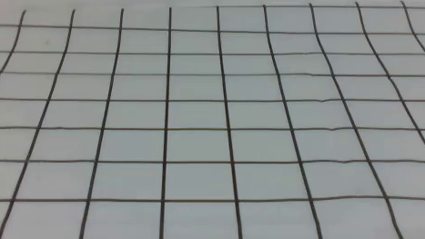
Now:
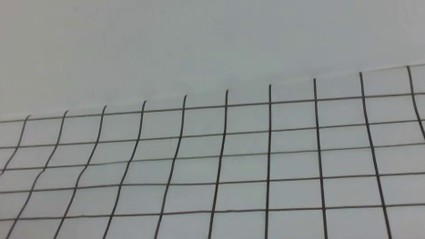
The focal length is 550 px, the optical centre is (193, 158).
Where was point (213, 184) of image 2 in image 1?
[43, 101]
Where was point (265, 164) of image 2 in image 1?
[108, 84]
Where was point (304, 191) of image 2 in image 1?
[148, 112]
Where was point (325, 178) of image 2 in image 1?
[172, 101]
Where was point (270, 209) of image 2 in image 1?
[108, 128]
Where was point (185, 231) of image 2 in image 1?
[0, 146]
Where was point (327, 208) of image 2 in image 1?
[170, 129]
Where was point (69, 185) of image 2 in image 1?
out of view
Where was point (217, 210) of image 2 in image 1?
[44, 126]
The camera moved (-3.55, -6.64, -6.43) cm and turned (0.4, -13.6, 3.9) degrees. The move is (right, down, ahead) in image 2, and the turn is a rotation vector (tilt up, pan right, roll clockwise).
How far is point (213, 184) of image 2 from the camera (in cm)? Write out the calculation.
Same point in image 1: (43, 101)
Lens distortion: small
Corrected for the turn = (43, 101) rotated by (-0.4, 13.6, -3.9) degrees = (174, 112)
Parallax in y = 112 - 184 = -72 px
Pixels from centre = 112 - 158 = -46 px
Depth = (focal length · move down - pixels from centre · move ahead) / parallax = (550 · (-6.64) - (-46) · (-6.43)) / (-72) = (-3652 - 295.78) / (-72) = -3947.78 / (-72) = 54.8 cm
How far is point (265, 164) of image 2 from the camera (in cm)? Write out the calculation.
Same point in image 1: (108, 84)
Lens distortion: small
Corrected for the turn = (108, 84) rotated by (-0.4, 13.6, -3.9) degrees = (235, 90)
Parallax in y = 90 - 164 = -74 px
Pixels from centre = 90 - 158 = -68 px
Depth = (focal length · move down - pixels from centre · move ahead) / parallax = (550 · (-6.64) - (-68) · (-6.43)) / (-74) = (-3652 - 437.24) / (-74) = -4089.24 / (-74) = 55.3 cm
